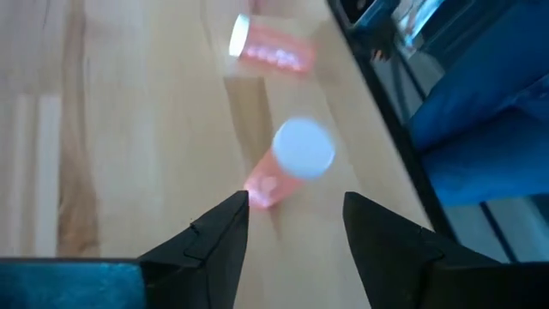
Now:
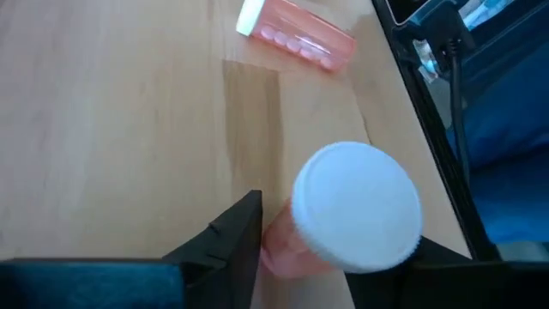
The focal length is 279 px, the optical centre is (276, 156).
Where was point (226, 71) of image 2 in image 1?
[227, 85]
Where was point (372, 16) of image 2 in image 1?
[330, 21]
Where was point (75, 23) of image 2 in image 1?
[126, 67]
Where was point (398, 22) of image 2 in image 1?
[351, 23]
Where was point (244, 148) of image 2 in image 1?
[248, 135]
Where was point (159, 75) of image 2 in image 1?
[184, 94]
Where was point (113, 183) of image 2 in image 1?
[171, 166]
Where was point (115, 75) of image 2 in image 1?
[157, 98]
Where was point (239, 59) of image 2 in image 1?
[235, 74]
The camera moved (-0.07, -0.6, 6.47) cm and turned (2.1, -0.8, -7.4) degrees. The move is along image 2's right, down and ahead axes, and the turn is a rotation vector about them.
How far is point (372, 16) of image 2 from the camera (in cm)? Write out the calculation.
Same point in image 1: (330, 21)
Lens distortion: small
Corrected for the turn = (330, 21) rotated by (-2.1, 0.8, 7.4) degrees = (349, 41)
Parallax in y = 41 − 16 = 25 px
Pixels from centre = 41 − 156 = -115 px
Depth = (focal length × move down − pixels from centre × move ahead) / parallax = (279 × (-0.6) − (-115) × 6.47) / 25 = (-167.4 − (-744.05)) / 25 = 576.65 / 25 = 23.1 cm
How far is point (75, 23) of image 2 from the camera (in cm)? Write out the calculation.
Same point in image 1: (126, 67)
Lens distortion: small
Corrected for the turn = (126, 67) rotated by (-2.1, 0.8, 7.4) degrees = (145, 61)
Parallax in x = 145 − 75 = 70 px
Pixels from centre = 145 − 276 = -131 px
Depth = (focal length × move right − pixels from centre × move ahead) / parallax = (279 × (-0.07) − (-131) × 6.47) / 70 = (-19.53 − (-847.57)) / 70 = 828.04 / 70 = 11.8 cm
